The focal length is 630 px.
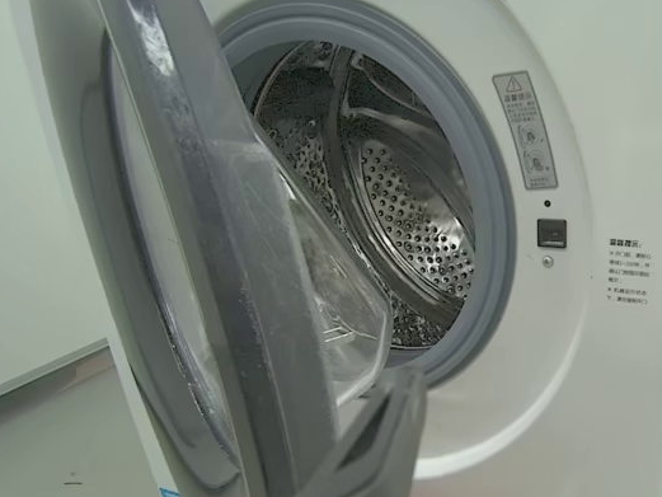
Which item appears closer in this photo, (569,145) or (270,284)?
(270,284)

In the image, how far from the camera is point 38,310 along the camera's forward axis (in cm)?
134.1

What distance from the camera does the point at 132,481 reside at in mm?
1173

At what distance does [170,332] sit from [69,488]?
71.6 cm

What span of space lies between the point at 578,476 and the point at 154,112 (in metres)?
0.402

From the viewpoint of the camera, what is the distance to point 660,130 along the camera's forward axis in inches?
14.97

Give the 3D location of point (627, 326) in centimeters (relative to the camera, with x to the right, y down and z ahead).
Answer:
(20.7, 5.0, 42.0)

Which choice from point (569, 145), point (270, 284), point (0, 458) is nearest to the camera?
point (270, 284)

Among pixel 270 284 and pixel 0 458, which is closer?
pixel 270 284

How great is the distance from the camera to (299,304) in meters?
0.271

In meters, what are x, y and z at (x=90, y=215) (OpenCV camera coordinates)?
(-0.202, -0.023, 0.649)

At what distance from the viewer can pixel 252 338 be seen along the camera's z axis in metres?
0.261

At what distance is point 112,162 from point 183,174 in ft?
1.275

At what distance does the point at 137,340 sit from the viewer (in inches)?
25.19

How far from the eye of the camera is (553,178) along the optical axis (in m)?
0.445

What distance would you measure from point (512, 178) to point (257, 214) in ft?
0.850

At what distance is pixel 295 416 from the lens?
10.50 inches

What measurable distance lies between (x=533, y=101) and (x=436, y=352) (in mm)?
225

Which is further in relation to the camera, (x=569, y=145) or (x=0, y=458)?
(x=0, y=458)

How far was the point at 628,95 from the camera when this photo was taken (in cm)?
38.8

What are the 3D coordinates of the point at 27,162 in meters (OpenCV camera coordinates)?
(-0.527, -0.140, 1.380)

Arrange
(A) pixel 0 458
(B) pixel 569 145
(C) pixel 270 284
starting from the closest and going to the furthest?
1. (C) pixel 270 284
2. (B) pixel 569 145
3. (A) pixel 0 458

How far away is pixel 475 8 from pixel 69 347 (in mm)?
1144
